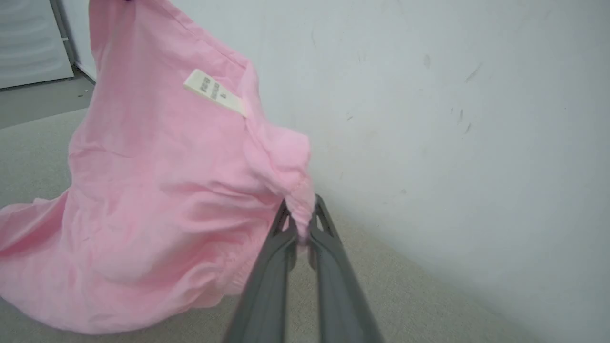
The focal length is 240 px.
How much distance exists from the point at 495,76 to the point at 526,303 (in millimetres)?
394

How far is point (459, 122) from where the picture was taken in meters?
0.337

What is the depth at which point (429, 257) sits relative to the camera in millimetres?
466

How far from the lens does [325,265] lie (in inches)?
2.72

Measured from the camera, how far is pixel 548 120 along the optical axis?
27.8 centimetres

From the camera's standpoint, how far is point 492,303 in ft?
1.410

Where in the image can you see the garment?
(157,199)

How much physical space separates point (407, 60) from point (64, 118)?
2.147 ft

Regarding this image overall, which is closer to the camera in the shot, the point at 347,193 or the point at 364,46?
the point at 364,46

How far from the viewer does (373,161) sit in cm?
44.5

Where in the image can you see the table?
(420,296)

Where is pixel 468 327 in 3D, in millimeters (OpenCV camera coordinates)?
(228, 215, 314)

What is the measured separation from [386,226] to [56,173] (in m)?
0.576

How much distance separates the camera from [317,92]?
44.9 centimetres

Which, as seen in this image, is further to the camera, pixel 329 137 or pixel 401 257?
pixel 329 137

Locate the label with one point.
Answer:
(214, 91)

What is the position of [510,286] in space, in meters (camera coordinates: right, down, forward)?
(0.362, 0.200, 0.396)

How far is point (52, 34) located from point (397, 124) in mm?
1800

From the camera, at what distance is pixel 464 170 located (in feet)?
1.182

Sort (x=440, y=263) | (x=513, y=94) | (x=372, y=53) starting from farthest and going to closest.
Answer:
(x=440, y=263), (x=372, y=53), (x=513, y=94)
